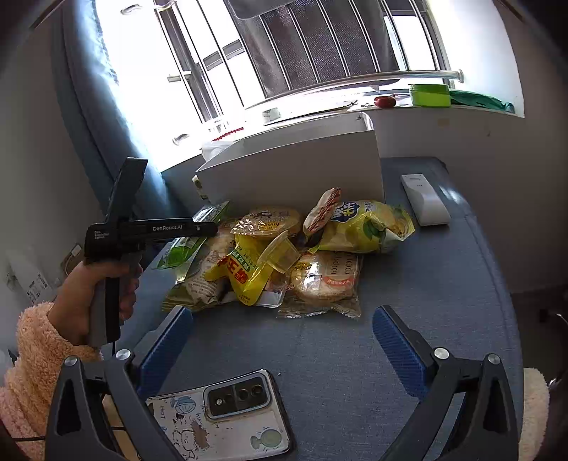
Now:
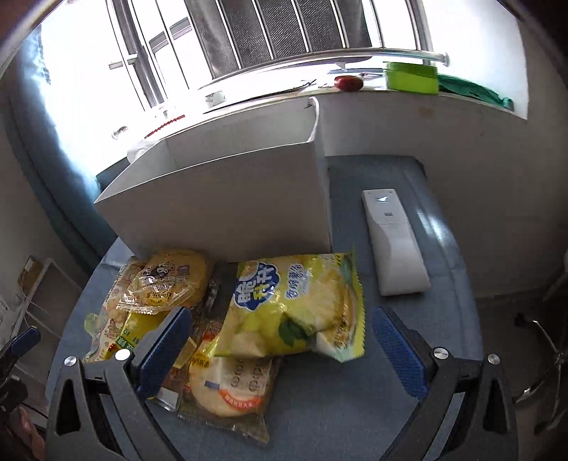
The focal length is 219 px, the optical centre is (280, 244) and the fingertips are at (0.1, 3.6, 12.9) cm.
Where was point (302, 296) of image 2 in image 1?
[374, 212]
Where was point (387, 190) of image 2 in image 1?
[418, 174]
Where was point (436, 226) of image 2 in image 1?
[453, 194]
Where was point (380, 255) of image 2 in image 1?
[417, 207]
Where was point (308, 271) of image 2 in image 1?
[375, 205]
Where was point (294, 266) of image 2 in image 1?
[366, 202]
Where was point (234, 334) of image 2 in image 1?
[333, 236]
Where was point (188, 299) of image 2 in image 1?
[291, 227]
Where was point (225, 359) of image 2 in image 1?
[325, 257]
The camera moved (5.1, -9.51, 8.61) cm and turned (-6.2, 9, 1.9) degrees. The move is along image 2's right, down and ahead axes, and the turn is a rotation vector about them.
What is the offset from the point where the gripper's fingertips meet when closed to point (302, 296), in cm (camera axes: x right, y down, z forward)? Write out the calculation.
Match in image 1: (374, 212)
Lens distortion: small
With the camera's turn undone = (374, 212) rotated by (6.2, -9, -1.9) degrees = (336, 187)
Shift in y = 187 − 296 = -109 px
Pixels from centre = 187 − 244 = -57 px
Depth = (focal length × move down − pixels from centre × move ahead) ÷ shift = (219 × (-9.51) − (-57) × 8.61) ÷ (-109) = (-2082.69 − (-490.77)) ÷ (-109) = -1591.92 ÷ (-109) = 14.6 cm
Right of the camera = (x − centre x) × depth ÷ focal length = (302 − 280) × 14.6 ÷ 219 = 1.5 cm
Down from the camera = (y − centre y) × depth ÷ focal length = (296 − 244) × 14.6 ÷ 219 = 3.5 cm
Offset = (right, down, depth) − fingertips = (1.5, 3.5, 14.6) − (0.1, 3.6, 12.9) = (1.4, -0.1, 1.7) cm
Between the fingers? no
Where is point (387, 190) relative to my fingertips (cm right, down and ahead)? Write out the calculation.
Match in image 1: (418, 174)
Lens distortion: too large to triangulate
Depth by eye ≈ 24.1 cm
Right of the camera ≈ 13.3 cm
Down from the camera ≈ -6.7 cm
Offset = (right, down, depth) − fingertips = (13.3, -6.7, 24.1) − (0.1, 3.6, 12.9) = (13.2, -10.3, 11.2) cm
Between the fingers? no
